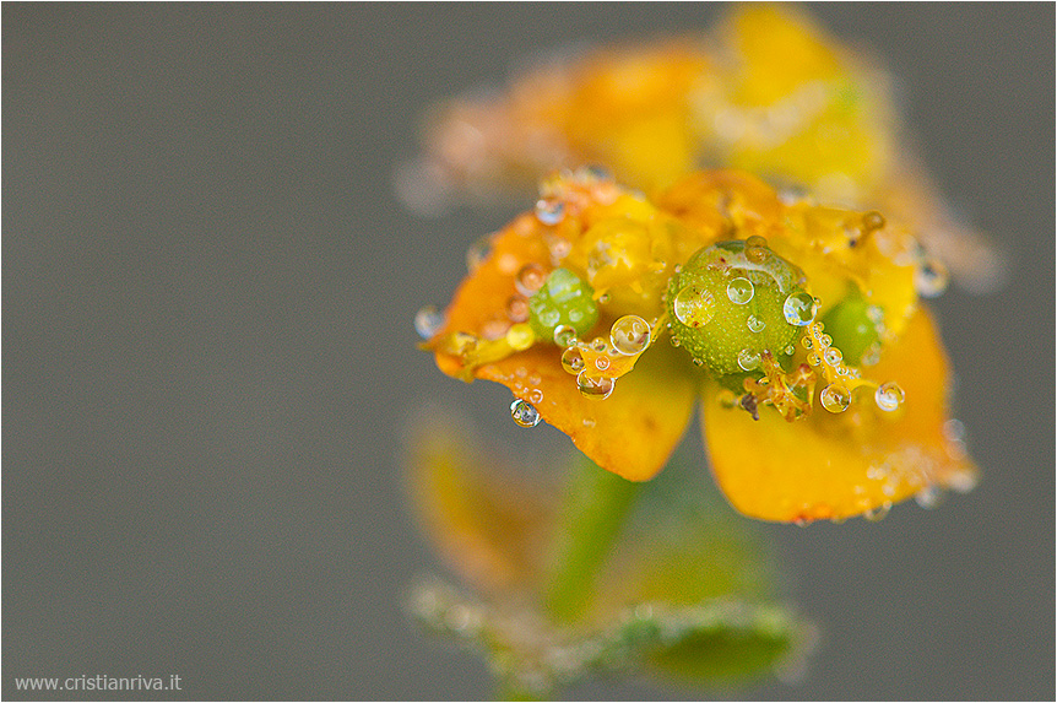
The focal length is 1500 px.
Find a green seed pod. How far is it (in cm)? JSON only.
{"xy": [737, 306], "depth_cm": 3.1}
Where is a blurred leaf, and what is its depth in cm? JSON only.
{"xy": [618, 639], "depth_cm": 3.7}
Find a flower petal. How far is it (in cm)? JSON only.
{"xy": [845, 444], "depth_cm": 3.4}
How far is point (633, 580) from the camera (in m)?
0.050
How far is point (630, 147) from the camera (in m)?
0.051
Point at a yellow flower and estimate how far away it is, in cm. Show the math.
Location: (732, 331)
Endpoints: (472, 272), (958, 425)
Size in the image = sqrt((958 - 472)**2 + (425 - 272)**2) = 510 px
True size ~ 1.1 cm
Depth = focal length * true size / size in the image = 1500 * 1.1 / 510 = 3.2 cm
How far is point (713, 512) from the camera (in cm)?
5.1
